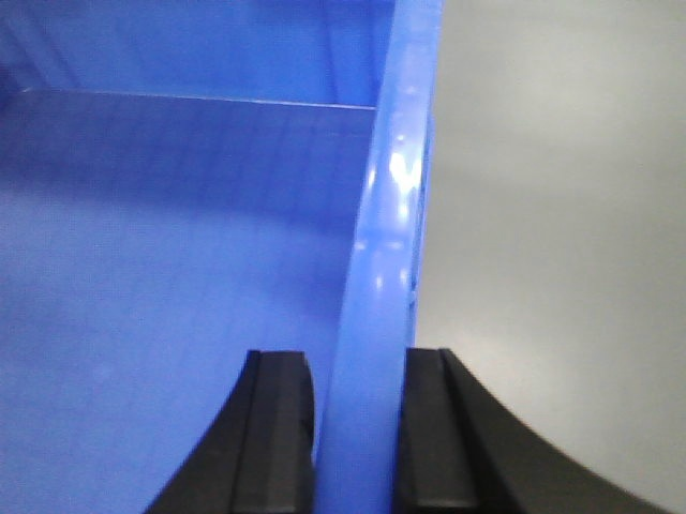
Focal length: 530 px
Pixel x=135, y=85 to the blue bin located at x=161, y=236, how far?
11.8 centimetres.

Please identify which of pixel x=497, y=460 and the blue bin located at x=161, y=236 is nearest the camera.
Pixel x=497, y=460.

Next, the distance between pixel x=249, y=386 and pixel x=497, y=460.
4.8 centimetres.

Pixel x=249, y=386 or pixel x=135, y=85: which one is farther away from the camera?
Pixel x=135, y=85.

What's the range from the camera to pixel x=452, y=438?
8.9 centimetres.

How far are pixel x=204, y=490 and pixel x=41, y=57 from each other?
39.2 centimetres.

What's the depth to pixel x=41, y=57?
37.4 centimetres.

